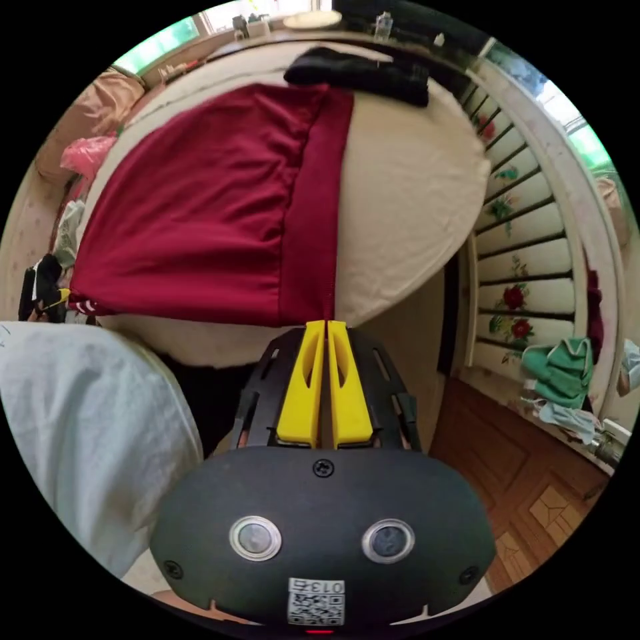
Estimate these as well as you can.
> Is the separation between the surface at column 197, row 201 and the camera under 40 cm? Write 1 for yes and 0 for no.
1
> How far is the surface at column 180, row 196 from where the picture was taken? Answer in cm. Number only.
18.7
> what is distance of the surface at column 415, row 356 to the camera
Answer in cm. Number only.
95.4
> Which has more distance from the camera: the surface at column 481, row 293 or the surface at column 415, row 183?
surface at column 481, row 293
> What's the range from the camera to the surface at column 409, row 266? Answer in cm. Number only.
21.0
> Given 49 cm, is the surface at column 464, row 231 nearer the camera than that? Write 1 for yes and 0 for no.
1
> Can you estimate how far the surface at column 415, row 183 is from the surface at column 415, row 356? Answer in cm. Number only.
92.7
